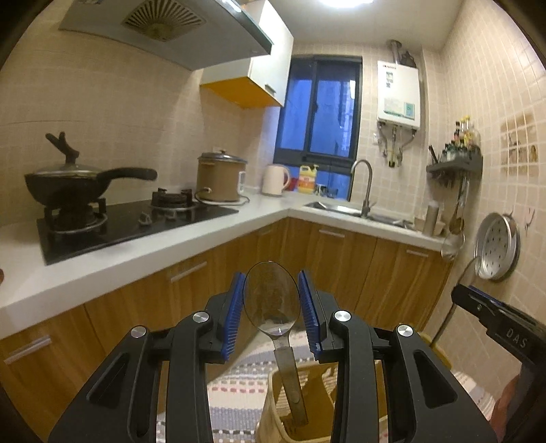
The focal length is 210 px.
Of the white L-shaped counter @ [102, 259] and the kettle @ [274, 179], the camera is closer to the white L-shaped counter.
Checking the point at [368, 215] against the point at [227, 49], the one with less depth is the point at [227, 49].
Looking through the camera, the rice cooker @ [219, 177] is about 1.004 metres away.
